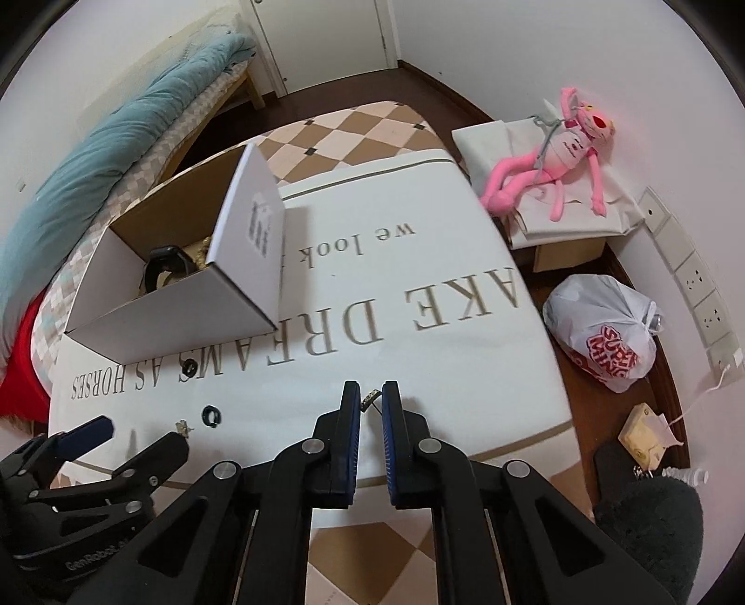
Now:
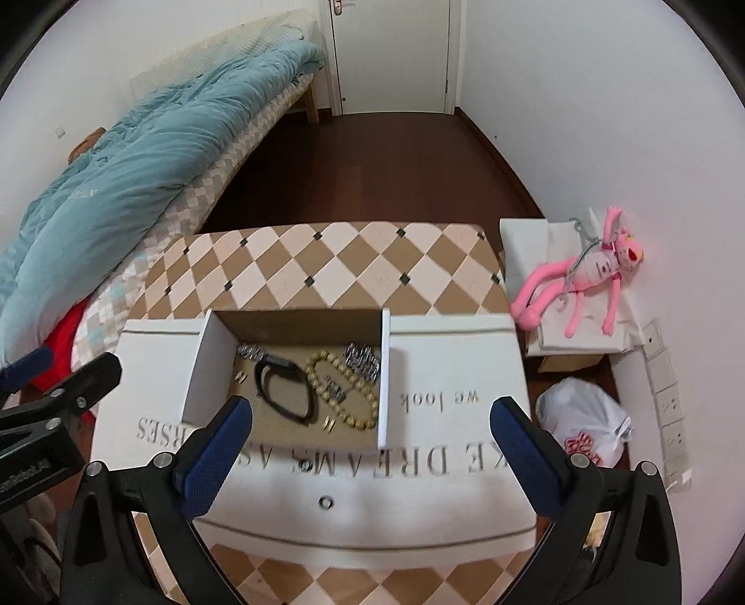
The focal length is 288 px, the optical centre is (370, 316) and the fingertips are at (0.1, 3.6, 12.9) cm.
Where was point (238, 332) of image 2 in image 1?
[140, 249]
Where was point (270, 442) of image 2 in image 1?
[151, 347]
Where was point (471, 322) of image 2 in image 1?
[392, 162]
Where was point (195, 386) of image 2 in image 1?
[84, 299]
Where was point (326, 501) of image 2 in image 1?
[212, 414]
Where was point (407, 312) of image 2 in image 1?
[311, 174]
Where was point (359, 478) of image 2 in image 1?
[250, 370]
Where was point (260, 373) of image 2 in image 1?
[155, 280]
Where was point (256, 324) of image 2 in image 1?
[151, 227]
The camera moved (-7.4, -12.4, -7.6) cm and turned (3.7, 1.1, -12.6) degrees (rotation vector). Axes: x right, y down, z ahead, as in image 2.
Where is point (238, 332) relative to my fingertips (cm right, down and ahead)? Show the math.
Match in image 1: (140, 249)
Lens distortion: too large to triangulate
Estimated depth ≈ 29.5 cm
Right of the camera ≈ -14.7 cm
Down from the camera ≈ 1.8 cm
From the fingertips = (right, down, depth) − fingertips = (-14.7, 1.8, 29.5) − (0.1, 3.6, 12.9) = (-14.8, -1.8, 16.6) cm
Would closing now pinch that exact spot? no
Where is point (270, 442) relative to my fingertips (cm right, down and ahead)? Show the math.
Match in image 1: (151, 347)
Lens distortion: too large to triangulate
Estimated depth ≈ 25.5 cm
Right of the camera ≈ -10.0 cm
Down from the camera ≈ 12.6 cm
From the fingertips = (right, down, depth) − fingertips = (-10.0, 12.6, 25.5) − (0.1, 3.6, 12.9) = (-10.1, 9.0, 12.6) cm
Would closing now pinch that exact spot? no
